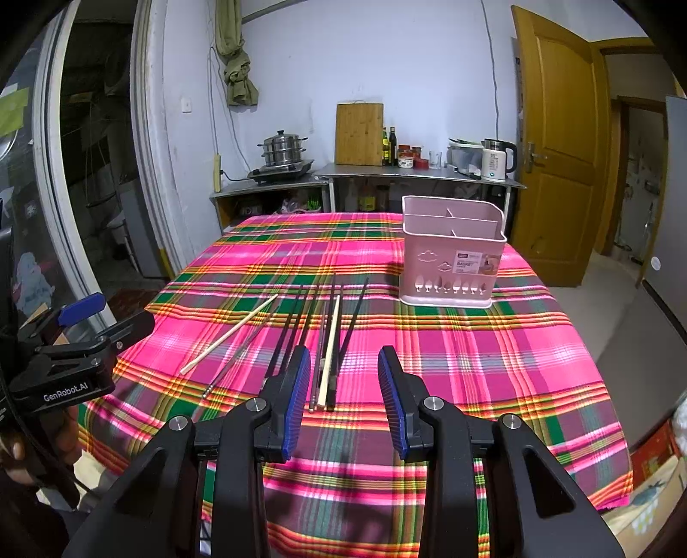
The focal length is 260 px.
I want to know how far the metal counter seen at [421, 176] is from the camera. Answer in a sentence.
Seen from the camera, the metal counter seen at [421, 176] lies at a depth of 1.258 metres.
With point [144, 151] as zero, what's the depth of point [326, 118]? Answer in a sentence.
The distance from the camera to point [326, 118] minus the distance to point [144, 151] comes out to 0.565 metres.
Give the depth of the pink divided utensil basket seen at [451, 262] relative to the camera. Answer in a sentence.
From the viewpoint of this photo, the pink divided utensil basket seen at [451, 262] is 0.339 metres away.
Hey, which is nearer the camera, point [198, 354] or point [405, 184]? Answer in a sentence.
Of point [198, 354] and point [405, 184], the shallower in depth is point [198, 354].
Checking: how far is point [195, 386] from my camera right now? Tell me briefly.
Along the camera's viewing axis, point [195, 386] is 0.272 metres out.
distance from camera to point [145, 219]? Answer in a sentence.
Judging by eye, point [145, 219] is 1.498 metres from the camera.
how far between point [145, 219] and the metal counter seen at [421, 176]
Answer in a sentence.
A string stretched from point [145, 219] to the metal counter seen at [421, 176] would measure 1.881 metres.
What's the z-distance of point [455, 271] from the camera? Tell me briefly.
The range from the camera to point [455, 271] is 0.345 metres.
